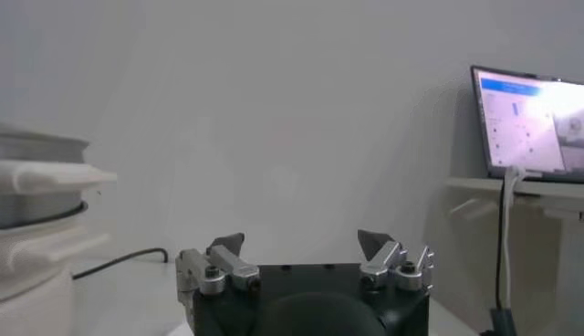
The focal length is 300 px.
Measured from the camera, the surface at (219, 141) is 63 cm away.
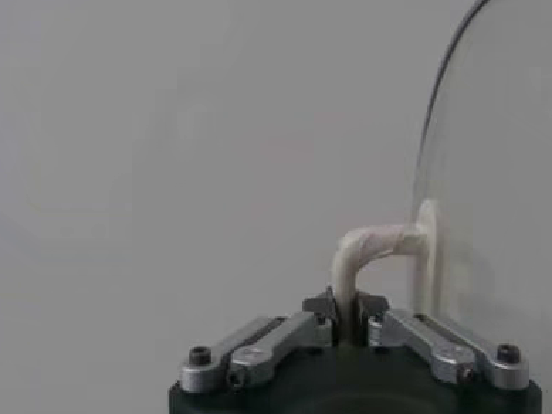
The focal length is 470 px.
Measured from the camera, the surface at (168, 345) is 67 cm away.
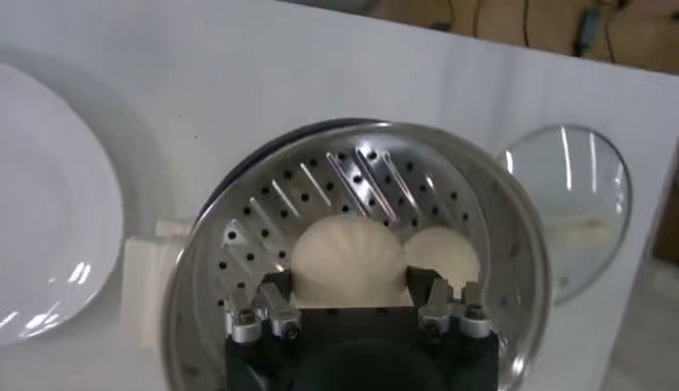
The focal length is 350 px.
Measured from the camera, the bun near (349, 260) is 23 cm away.
